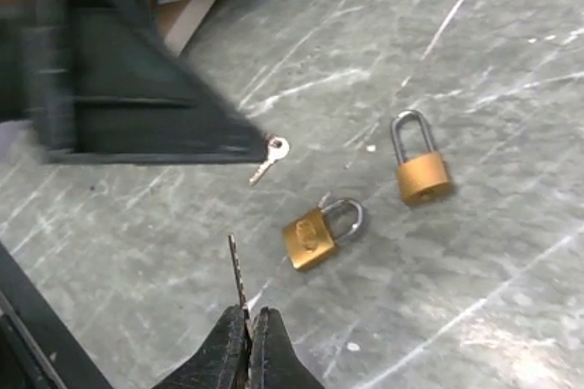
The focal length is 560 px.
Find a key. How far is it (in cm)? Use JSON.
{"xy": [280, 147], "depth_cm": 43.9}
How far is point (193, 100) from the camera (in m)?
0.223
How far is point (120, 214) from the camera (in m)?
0.523
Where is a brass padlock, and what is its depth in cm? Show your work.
Position in the image: (423, 179)
Opposite edges: (398, 161), (437, 149)
Size in the image = sqrt((437 - 398)^2 + (161 - 149)^2) = 41 px
Real size: about 2.7 cm
Distance = focal length * real size / size in the image = 560 * 2.7 / 41 = 36.9 cm
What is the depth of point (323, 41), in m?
0.466
